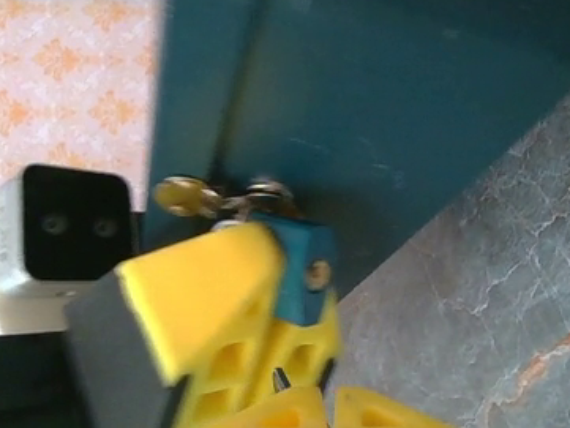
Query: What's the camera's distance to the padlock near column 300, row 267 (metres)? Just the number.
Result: 0.148
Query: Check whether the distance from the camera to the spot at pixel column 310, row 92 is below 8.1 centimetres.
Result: no
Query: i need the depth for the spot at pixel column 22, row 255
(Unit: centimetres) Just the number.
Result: 20.3
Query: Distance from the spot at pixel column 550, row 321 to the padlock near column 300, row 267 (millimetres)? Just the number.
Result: 85
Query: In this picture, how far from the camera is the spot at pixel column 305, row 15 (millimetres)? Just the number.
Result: 104
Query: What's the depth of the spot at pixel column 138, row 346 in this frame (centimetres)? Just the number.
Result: 15.1
